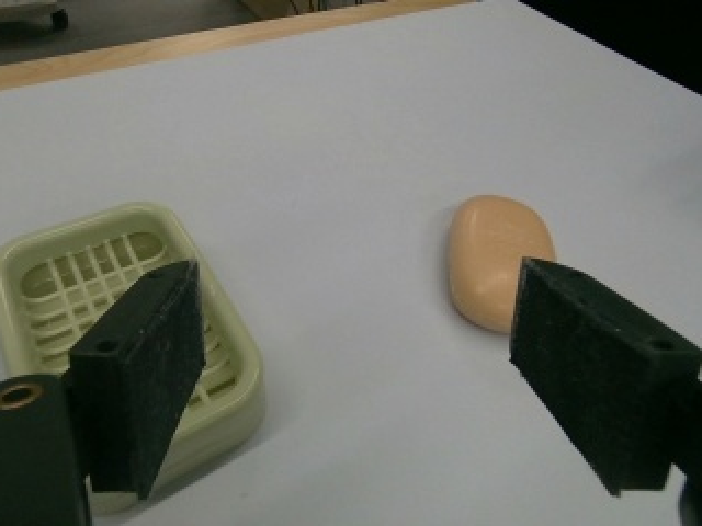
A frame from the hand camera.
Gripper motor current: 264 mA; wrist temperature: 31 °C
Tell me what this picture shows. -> A robot gripper's view of a white table holding a green slatted dish and a rounded orange object that looks like a bar of soap.
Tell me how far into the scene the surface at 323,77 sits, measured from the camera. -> roughly 0.392 m
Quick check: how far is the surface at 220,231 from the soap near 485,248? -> roughly 0.143 m
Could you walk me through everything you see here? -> A pale green plastic container with a slatted grid inside sits on the left of a white tabletop, and a smooth, rounded orange object lies to the right. Two dark gripper fingers reach in from the lower left and right. Behind the table's wooden edge, a bit of grey floor is visible.
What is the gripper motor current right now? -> The gripper motor current is 264 mA.
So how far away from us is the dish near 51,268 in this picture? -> roughly 0.205 m
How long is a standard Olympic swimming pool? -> An Olympic swimming pool is 50 metres long.
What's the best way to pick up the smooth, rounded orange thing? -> Gently, gripping both sides evenly.
